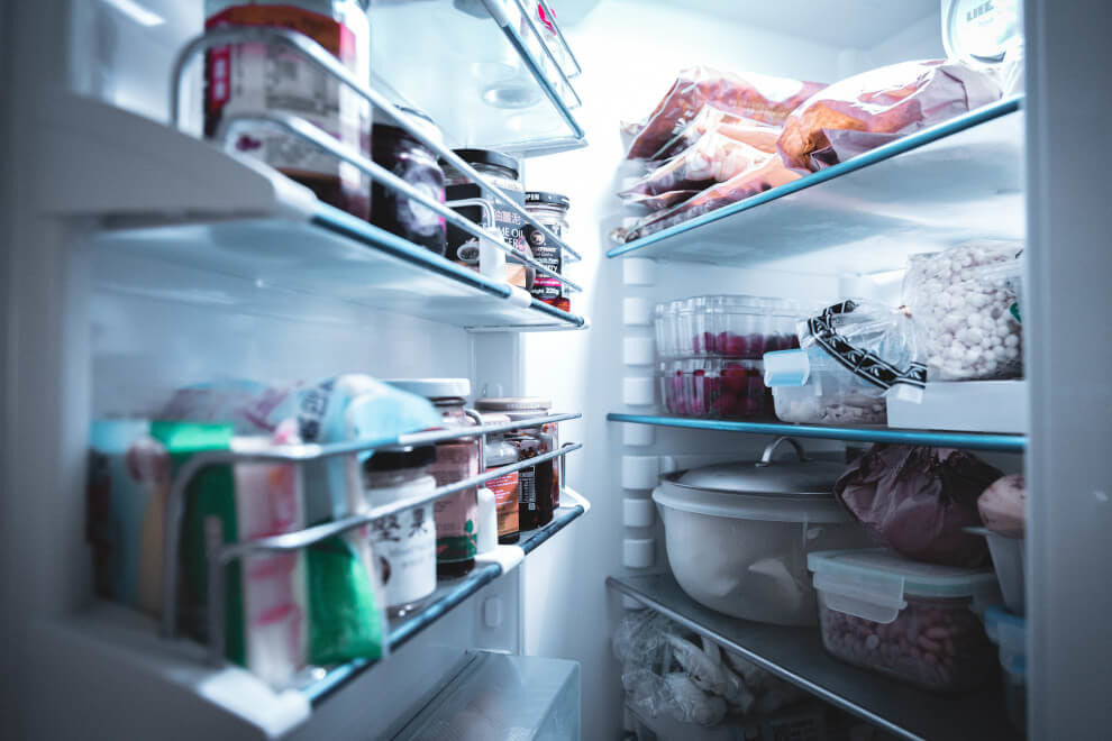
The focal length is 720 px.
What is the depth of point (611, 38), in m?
1.00
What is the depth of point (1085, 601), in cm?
50.7
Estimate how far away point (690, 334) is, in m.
0.91
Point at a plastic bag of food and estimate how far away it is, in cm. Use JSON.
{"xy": [880, 109], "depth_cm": 66.9}
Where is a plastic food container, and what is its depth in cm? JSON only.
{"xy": [754, 534], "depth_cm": 77.9}
